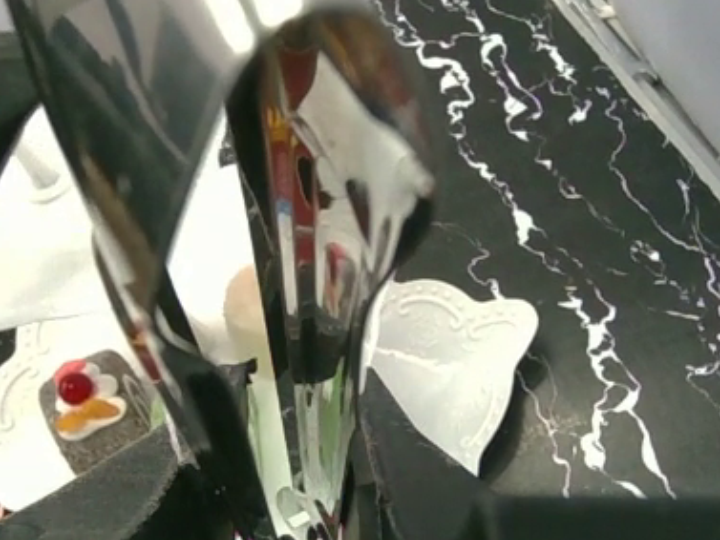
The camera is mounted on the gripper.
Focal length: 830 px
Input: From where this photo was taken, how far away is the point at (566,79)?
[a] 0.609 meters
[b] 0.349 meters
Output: [a] 0.609 meters
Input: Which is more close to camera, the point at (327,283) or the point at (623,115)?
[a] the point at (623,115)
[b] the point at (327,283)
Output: [b] the point at (327,283)
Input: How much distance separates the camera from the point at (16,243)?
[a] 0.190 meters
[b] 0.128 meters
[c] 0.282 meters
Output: [c] 0.282 meters
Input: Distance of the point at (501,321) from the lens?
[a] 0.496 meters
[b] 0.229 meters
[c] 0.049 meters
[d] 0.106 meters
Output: [a] 0.496 meters
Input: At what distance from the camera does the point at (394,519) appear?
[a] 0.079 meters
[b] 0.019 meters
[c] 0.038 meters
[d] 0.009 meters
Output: [a] 0.079 meters
